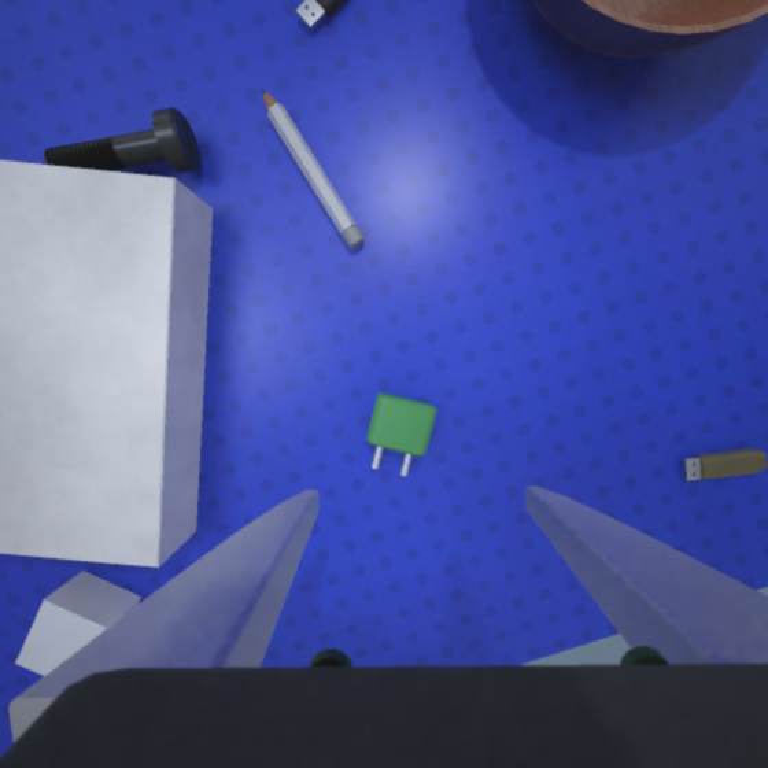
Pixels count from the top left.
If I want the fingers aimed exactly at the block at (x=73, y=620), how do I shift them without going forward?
7.8 inches to the left / 4.5 inches down

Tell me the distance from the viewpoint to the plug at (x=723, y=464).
9.4 inches

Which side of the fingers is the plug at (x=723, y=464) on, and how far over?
7.9 inches to the right

